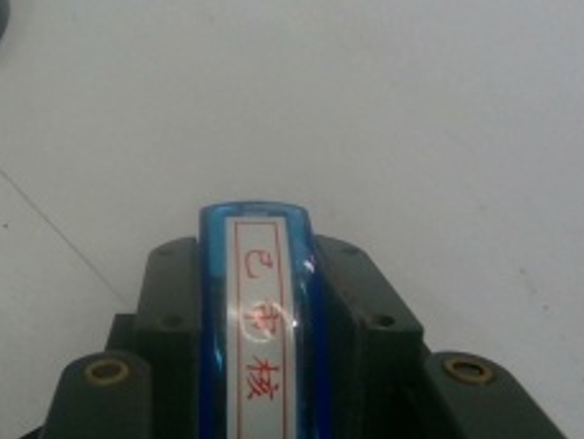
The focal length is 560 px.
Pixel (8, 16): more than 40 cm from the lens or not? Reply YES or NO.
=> NO
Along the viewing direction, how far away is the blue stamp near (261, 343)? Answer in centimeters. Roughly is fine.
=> 8 cm
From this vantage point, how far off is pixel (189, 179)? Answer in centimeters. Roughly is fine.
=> 16 cm
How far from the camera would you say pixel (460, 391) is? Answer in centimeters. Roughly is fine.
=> 7 cm
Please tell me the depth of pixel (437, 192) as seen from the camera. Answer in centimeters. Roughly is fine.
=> 17 cm
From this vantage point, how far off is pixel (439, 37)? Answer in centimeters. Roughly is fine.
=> 20 cm
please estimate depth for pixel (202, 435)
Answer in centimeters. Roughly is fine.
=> 8 cm
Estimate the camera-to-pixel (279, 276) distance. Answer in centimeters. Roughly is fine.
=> 9 cm
